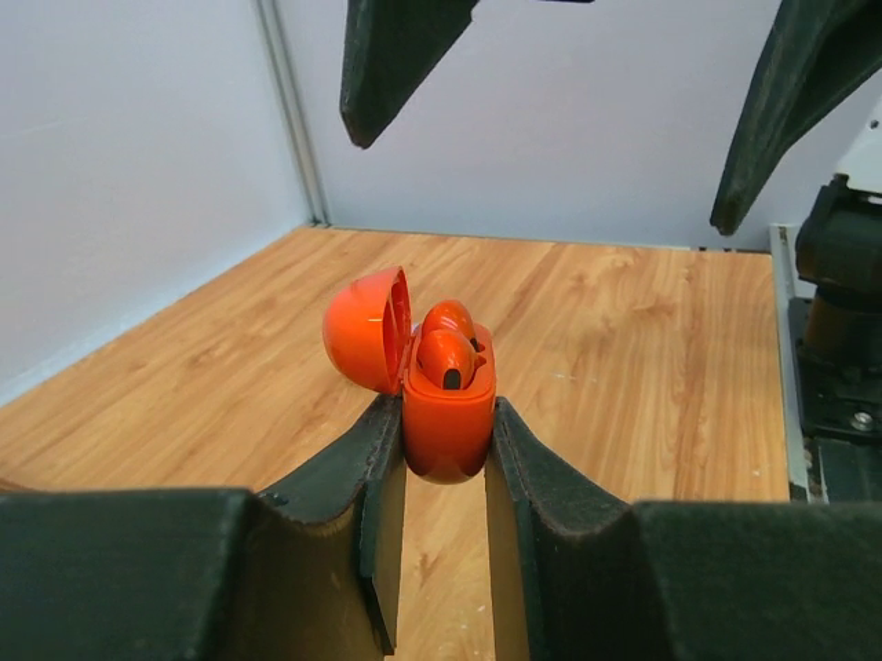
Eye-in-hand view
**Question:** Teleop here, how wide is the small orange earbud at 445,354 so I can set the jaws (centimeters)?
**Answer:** 1.3 centimeters

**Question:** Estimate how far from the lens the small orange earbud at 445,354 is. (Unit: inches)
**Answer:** 4.6 inches

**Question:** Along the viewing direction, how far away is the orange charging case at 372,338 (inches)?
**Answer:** 4.3 inches

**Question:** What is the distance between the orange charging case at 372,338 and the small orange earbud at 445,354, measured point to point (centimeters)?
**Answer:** 1.7 centimeters

